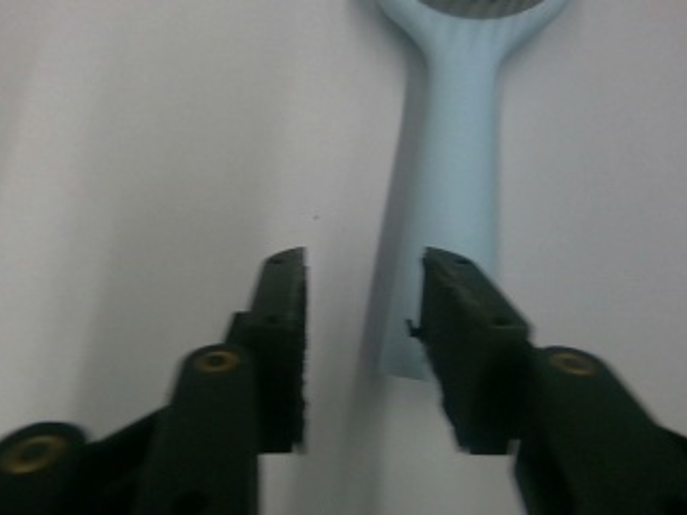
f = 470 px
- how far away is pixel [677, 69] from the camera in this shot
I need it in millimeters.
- 160mm from the camera.
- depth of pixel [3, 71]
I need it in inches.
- Maybe 6.5in.
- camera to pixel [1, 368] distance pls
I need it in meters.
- Approximately 0.147m.
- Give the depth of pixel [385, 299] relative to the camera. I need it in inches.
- I'd say 5.9in.
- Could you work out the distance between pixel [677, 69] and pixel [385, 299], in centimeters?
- ~12.6cm
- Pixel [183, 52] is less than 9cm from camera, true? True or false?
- false
